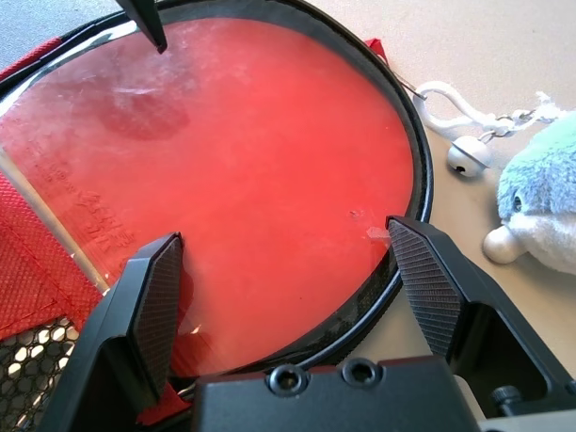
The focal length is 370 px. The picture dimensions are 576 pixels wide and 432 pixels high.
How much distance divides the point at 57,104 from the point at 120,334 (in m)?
0.107

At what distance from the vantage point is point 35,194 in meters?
0.124

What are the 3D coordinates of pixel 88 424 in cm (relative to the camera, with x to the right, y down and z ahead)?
(-3.4, 3.6, 6.3)

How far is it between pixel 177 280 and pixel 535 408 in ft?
0.294

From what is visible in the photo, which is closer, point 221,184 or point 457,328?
point 457,328

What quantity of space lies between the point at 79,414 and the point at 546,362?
8.1 cm

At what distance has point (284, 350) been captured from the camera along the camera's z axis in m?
0.115

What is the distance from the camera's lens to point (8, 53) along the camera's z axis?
171mm

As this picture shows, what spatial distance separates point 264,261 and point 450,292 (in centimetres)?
6.1

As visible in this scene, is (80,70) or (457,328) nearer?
(457,328)

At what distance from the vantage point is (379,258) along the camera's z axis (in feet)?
0.422

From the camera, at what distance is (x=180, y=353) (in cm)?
11.2

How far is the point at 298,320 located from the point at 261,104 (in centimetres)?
8.6

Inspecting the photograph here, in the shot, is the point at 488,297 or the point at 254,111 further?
the point at 254,111

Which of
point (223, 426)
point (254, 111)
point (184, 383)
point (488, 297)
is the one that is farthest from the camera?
point (254, 111)

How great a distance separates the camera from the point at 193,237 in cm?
12.6

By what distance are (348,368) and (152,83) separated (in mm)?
137

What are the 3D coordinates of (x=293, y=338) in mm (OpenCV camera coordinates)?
(2, 38, 116)

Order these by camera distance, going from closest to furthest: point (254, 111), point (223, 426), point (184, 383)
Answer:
point (223, 426) → point (184, 383) → point (254, 111)

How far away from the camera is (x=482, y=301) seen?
7.7cm

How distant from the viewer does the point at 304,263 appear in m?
0.126

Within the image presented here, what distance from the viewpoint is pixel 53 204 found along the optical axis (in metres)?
0.123

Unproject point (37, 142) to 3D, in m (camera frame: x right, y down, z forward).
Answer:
(-0.090, -0.026, 0.132)
